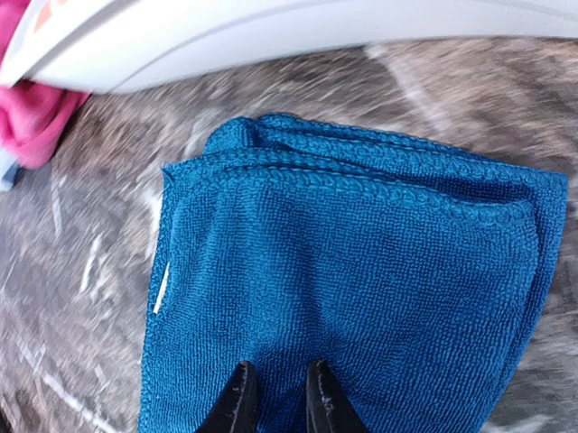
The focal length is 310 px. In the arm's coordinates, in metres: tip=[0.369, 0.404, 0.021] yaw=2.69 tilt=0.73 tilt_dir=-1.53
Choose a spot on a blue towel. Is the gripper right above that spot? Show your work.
Blue towel: at (386, 256)
Going straight down, the gripper lands at: (281, 374)
Offset right in the picture ≈ 0.034 m
Offset up in the picture ≈ 0.039 m
Picture right, in the arm's axes = (cos(yaw), sin(yaw)) = (cos(2.69), sin(2.69)) = (-0.900, 0.436)
Picture up, in the arm's axes = (-sin(yaw), cos(yaw)) = (-0.436, -0.900)
Move = offset right · picture right + offset up · picture up = 0.034 · (-0.900, 0.436) + 0.039 · (-0.436, -0.900) = (-0.048, -0.020) m
Goal = tip + move = (0.369, 0.404) + (-0.048, -0.020) = (0.321, 0.384) m
Distance to move = √((-0.048)² + (-0.020)²) = 0.052 m
Lined up (within 0.02 m)? 0.052 ≥ 0.02, so no
